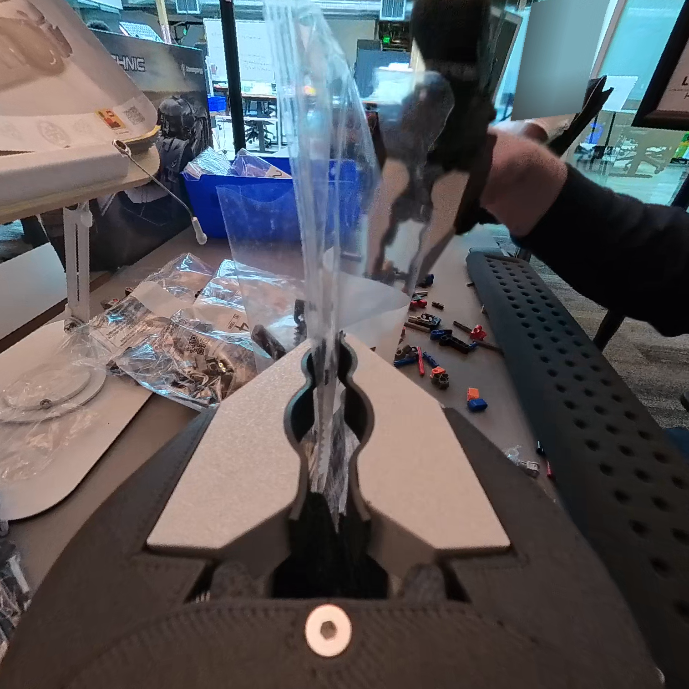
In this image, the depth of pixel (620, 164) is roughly 4.363 m.
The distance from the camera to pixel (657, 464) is 0.258 m.
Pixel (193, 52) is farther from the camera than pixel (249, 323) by 0.320 m.
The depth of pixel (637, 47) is 3.950 m.
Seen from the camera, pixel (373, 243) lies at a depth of 0.312 m.
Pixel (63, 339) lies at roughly 0.347 m from the camera.
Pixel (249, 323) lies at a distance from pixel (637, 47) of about 5.427 m.
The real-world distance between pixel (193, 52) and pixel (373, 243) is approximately 0.622 m.
